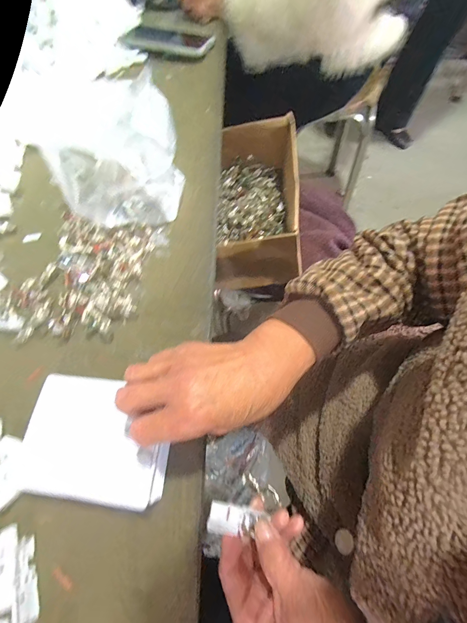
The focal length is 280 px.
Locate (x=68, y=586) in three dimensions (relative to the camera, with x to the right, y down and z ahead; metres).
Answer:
(-0.138, 0.230, 0.236)

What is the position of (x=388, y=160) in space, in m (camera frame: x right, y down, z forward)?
(0.756, -0.734, 1.373)

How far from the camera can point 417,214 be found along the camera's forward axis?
3.795ft

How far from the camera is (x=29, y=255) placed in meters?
0.382

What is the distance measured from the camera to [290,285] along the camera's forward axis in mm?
276

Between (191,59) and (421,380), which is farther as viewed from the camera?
(191,59)

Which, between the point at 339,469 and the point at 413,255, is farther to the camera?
the point at 339,469

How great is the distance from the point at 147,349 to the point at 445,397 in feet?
0.856

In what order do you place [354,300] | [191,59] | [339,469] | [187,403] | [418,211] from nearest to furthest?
[187,403], [354,300], [339,469], [191,59], [418,211]

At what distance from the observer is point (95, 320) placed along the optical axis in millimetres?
316

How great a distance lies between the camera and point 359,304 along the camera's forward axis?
0.795 ft

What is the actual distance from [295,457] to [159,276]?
30.0cm

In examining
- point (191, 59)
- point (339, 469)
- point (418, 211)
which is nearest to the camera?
point (339, 469)

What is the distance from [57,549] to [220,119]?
581 millimetres

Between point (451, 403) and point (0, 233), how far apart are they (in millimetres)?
522

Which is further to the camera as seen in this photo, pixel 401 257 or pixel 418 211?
pixel 418 211

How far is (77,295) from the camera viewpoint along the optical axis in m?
0.321

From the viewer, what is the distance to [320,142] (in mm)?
1418

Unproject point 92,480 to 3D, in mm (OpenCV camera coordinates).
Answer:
(-115, 137, 230)

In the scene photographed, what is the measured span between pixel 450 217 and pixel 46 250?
465 millimetres

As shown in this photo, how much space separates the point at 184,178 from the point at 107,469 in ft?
1.192

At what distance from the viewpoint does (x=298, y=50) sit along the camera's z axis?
58.3 centimetres

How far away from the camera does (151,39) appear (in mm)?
545
